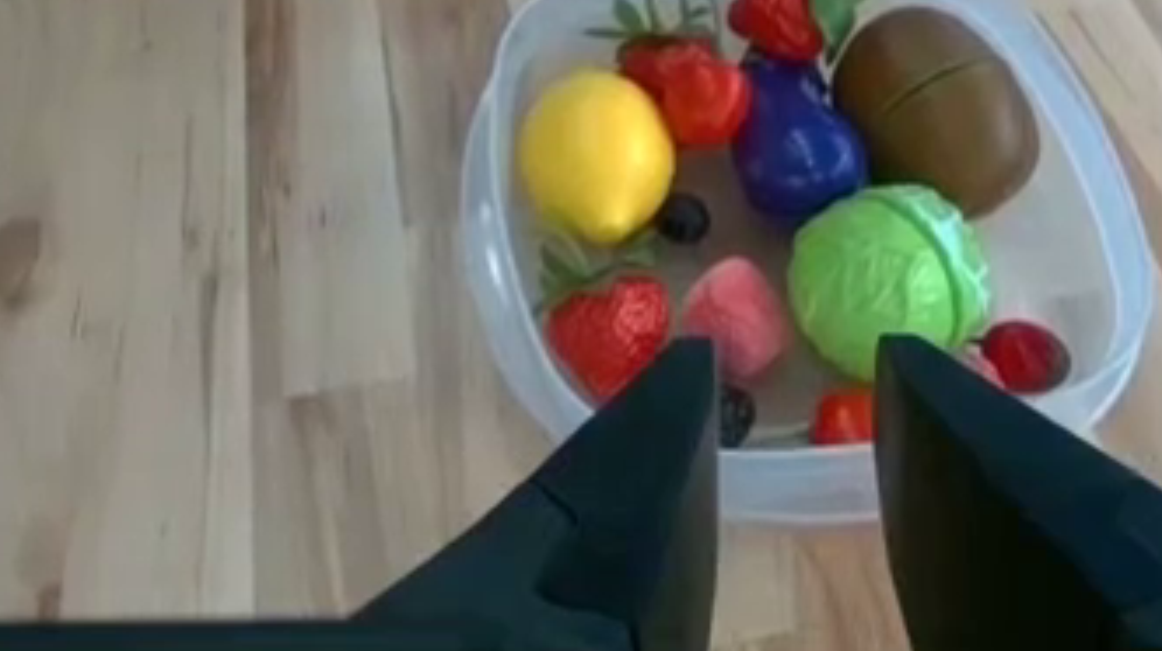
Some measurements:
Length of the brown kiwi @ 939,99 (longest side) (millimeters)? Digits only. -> 64
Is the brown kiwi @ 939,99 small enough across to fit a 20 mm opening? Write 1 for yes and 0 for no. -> 0
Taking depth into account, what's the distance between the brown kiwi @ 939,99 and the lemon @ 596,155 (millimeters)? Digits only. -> 95
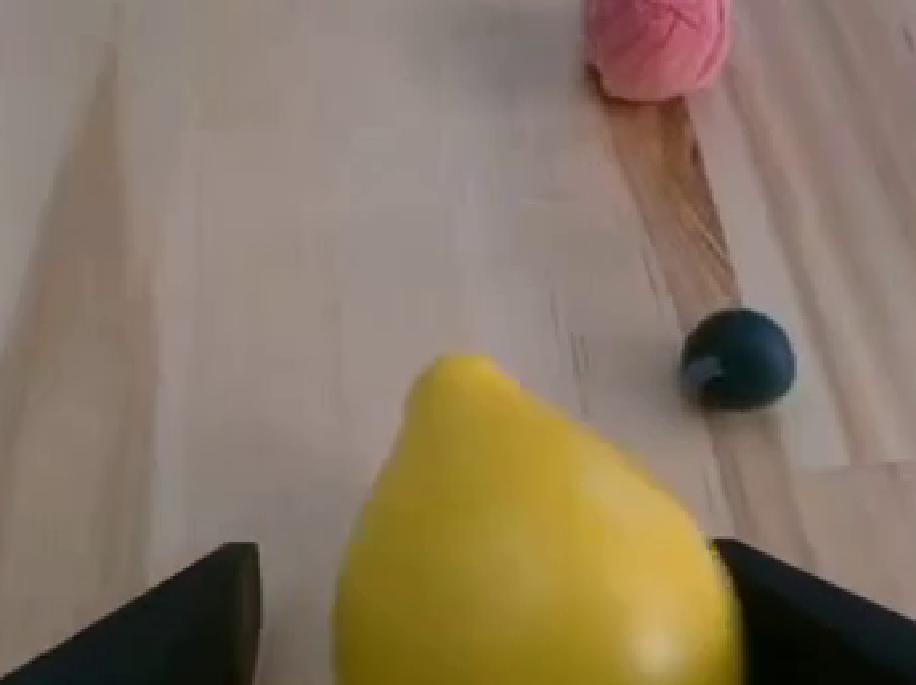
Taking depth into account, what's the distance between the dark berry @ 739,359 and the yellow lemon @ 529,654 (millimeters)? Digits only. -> 69
